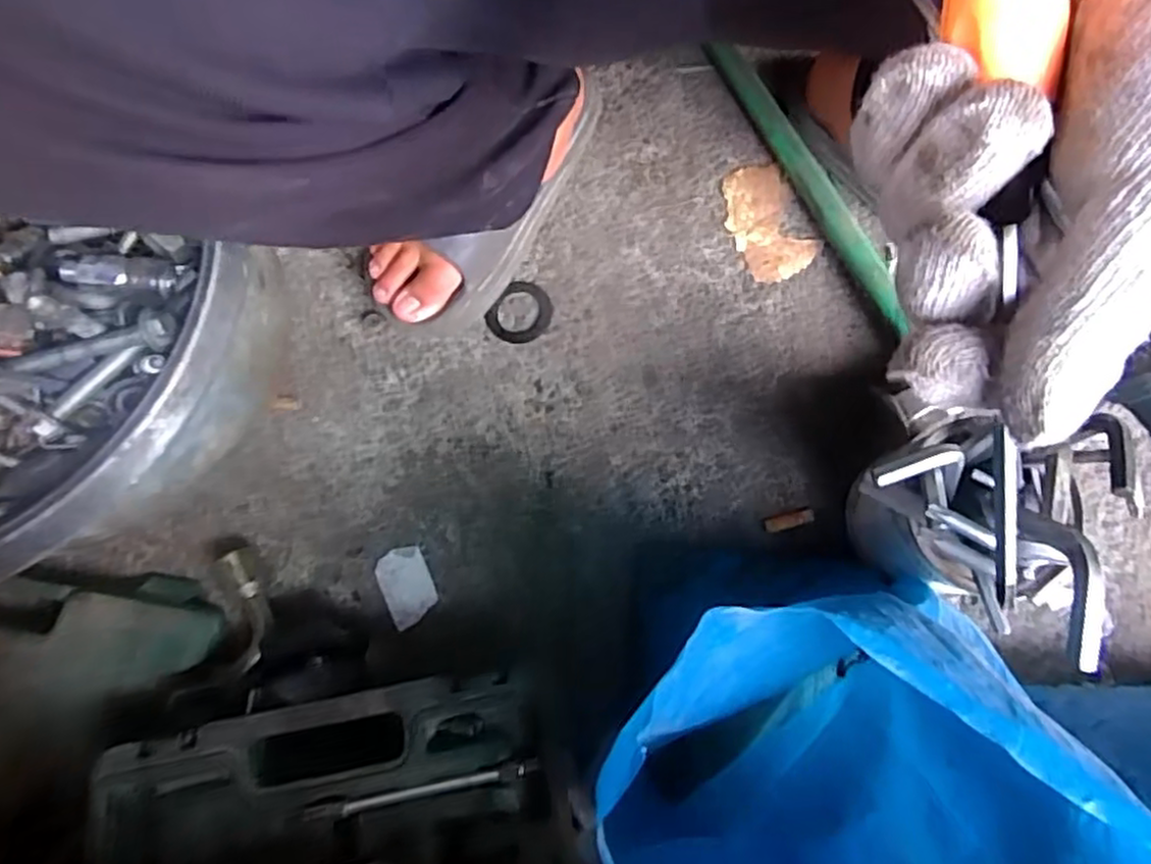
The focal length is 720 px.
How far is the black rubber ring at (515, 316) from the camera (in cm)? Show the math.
Endpoints: (542, 287), (499, 340)
Physical span ≈ 5.7 cm
Apparent span = √((542 − 499)² + (340 − 287)²) = 68 px
Depth = focal length × physical span / apparent span = 720 × 5.7 / 68 = 60.4 cm
